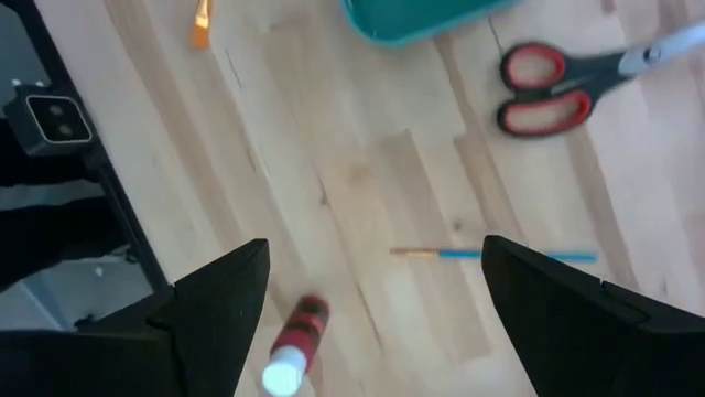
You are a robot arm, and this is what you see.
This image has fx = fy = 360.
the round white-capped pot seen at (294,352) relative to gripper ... Left: 51 millimetres, down: 141 millimetres and forward: 105 millimetres
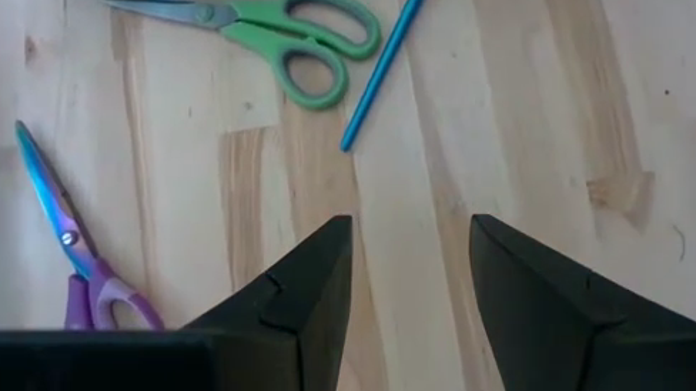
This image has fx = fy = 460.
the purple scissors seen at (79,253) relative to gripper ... Left: 195 millimetres, down: 104 millimetres and forward: 152 millimetres
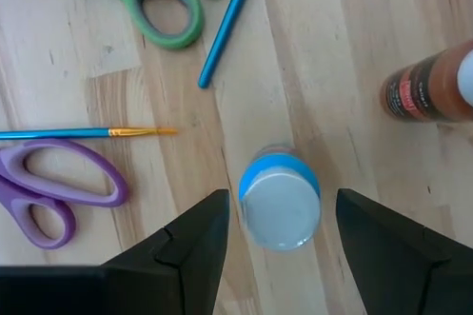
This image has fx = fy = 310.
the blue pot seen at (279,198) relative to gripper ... Left: 3 millimetres, up: 4 millimetres and back: 6 millimetres
